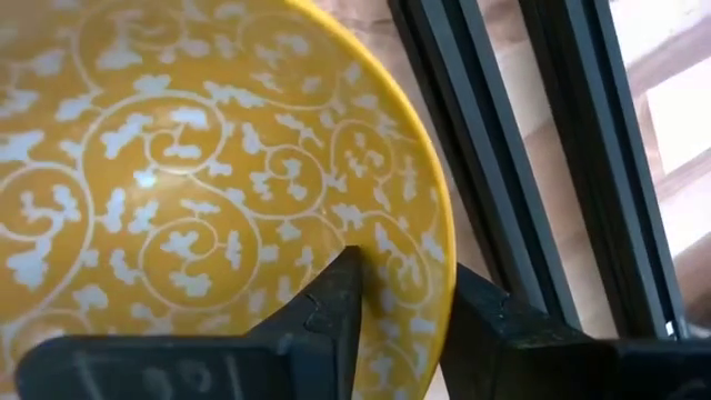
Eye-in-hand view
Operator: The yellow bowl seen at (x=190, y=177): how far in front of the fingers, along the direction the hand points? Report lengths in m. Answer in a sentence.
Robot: The remaining forward travel before the fingers are even with the yellow bowl seen at (x=190, y=177) is 0.006 m.
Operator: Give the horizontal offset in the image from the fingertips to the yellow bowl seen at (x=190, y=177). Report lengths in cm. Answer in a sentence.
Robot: To line the gripper up with the yellow bowl seen at (x=190, y=177), it needs to move 6.0 cm left.
